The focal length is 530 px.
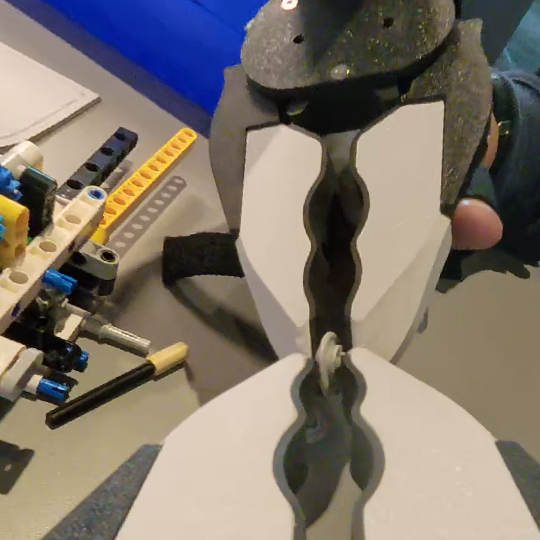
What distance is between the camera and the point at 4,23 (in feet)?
1.151

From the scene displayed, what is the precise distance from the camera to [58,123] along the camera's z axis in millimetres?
295

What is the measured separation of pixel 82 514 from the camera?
0.256 feet

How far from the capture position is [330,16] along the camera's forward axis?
7.95 inches

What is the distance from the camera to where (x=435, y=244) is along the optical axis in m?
0.149

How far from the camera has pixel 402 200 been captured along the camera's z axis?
15.8 cm

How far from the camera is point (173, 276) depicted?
24.0cm

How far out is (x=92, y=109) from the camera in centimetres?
32.1
